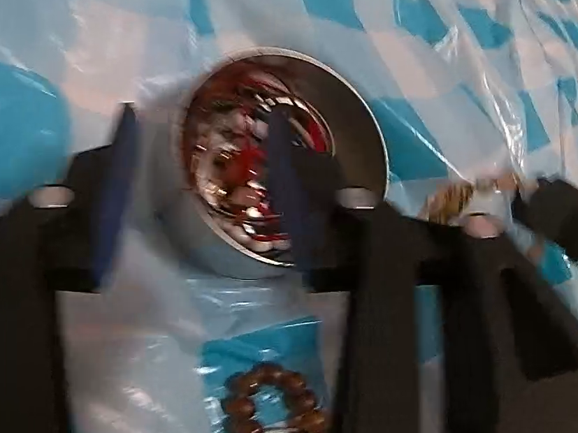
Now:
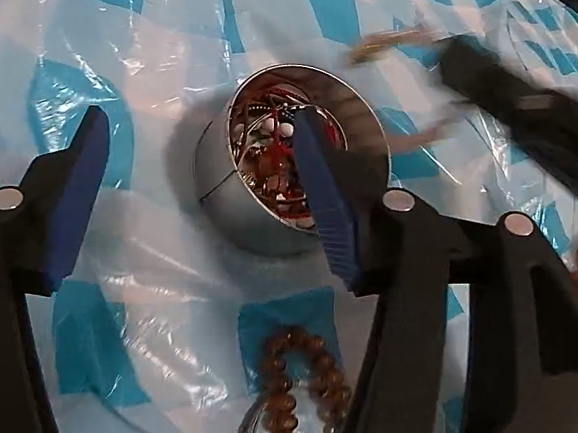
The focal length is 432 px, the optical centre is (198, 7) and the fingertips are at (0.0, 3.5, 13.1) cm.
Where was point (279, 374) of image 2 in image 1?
[249, 419]
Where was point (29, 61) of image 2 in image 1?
out of view
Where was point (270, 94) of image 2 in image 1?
[241, 85]
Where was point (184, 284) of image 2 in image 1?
[135, 316]
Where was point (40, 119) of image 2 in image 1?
out of view
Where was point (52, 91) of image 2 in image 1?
out of view
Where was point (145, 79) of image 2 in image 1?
[91, 70]
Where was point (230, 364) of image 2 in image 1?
[191, 407]
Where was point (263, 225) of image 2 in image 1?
[229, 245]
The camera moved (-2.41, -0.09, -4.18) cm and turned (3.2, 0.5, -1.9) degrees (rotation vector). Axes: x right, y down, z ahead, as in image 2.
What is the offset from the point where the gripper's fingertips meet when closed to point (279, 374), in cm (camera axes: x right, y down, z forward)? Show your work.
Match in image 1: (249, 419)
Lens distortion: too large to triangulate
Depth by eye ≈ 14.7 cm
Right of the camera ≈ 3.9 cm
Down from the camera ≈ 17.5 cm
Offset = (right, down, depth) - fingertips = (3.9, 17.5, 14.7) - (0.0, 3.5, 13.1) = (3.9, 14.0, 1.6) cm
Between the fingers? no
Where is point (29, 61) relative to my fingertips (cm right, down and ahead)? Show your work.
Match in image 1: out of view, so can't triangulate
Depth by eye ≈ 19.5 cm
Right of the camera ≈ -8.1 cm
Down from the camera ≈ 2.6 cm
Offset = (right, down, depth) - fingertips = (-8.1, 2.6, 19.5) - (0.0, 3.5, 13.1) = (-8.1, -0.9, 6.4) cm
Between the fingers? no
